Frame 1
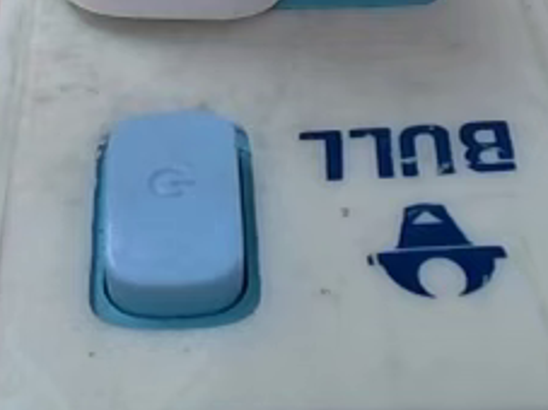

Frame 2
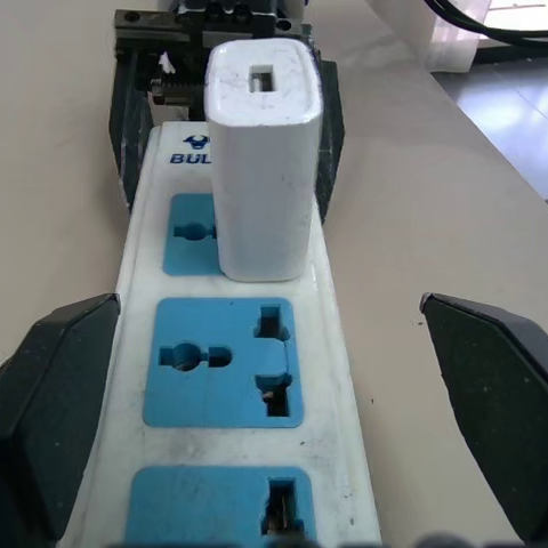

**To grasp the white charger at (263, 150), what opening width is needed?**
2.2 cm

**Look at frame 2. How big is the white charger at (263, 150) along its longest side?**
5.8 cm

